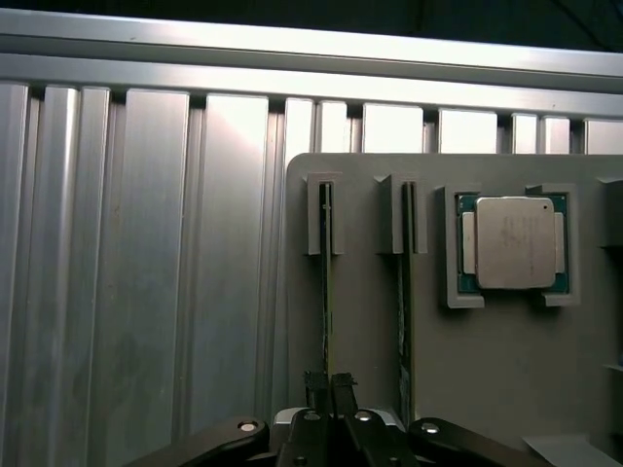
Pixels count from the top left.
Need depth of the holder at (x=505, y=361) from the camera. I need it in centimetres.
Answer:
The holder at (x=505, y=361) sits about 18.7 centimetres away.
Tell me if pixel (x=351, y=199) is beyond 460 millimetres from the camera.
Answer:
nope
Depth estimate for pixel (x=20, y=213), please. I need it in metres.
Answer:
Close to 0.187 metres.
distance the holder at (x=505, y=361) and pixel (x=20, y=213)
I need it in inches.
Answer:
Around 9.8 inches.
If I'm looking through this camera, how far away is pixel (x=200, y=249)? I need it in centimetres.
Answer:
Depth: 19.1 centimetres.
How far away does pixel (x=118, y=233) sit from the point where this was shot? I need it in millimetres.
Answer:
189 millimetres, roughly.
